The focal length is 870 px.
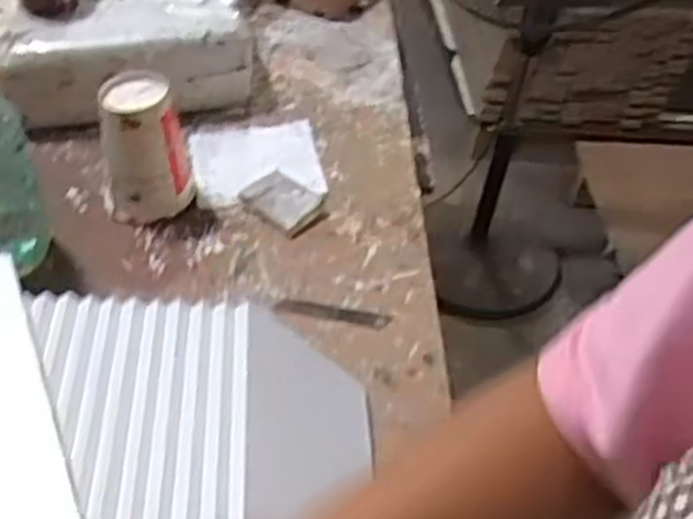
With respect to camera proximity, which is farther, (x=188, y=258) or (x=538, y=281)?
(x=538, y=281)

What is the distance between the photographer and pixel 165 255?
791 millimetres

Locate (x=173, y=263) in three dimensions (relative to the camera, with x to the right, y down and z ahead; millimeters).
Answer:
(-160, 3, 790)

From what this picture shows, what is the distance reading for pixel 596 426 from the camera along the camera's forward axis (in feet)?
1.260

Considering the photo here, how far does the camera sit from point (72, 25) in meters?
0.871

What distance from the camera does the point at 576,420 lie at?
1.321 ft

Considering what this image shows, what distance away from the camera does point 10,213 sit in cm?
72.1

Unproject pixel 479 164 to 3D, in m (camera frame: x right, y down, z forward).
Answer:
(0.295, -0.218, 1.963)

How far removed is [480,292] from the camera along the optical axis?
1845 millimetres

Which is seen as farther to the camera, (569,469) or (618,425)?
(569,469)

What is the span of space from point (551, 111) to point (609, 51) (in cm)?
18.2

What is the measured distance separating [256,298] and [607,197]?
1.508 metres

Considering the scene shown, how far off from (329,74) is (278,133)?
0.118m

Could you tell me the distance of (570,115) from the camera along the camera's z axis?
6.689 ft

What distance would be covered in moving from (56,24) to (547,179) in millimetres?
1413

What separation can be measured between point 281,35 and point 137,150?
357 millimetres

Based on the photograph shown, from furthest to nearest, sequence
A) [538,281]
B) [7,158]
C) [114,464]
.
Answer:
[538,281]
[7,158]
[114,464]

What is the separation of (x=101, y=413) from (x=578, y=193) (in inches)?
67.25

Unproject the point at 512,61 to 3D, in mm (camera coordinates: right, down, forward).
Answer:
(370, -448, 1958)

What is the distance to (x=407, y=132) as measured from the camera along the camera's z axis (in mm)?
923

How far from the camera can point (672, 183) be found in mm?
2102

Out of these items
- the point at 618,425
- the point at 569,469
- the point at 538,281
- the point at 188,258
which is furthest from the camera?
the point at 538,281
